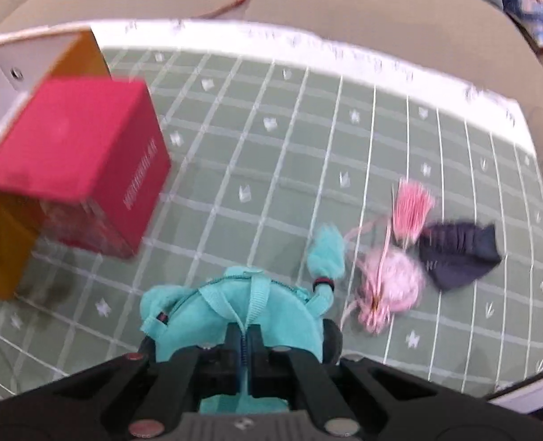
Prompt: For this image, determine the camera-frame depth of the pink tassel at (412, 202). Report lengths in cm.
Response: Somewhere near 33.3 cm.

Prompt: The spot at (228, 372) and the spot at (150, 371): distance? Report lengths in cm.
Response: Estimated: 2.7 cm.

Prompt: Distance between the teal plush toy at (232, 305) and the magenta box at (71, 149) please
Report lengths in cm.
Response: 16.2 cm

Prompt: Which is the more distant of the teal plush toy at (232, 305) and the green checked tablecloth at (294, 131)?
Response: Probably the green checked tablecloth.

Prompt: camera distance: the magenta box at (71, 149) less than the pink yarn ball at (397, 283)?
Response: yes

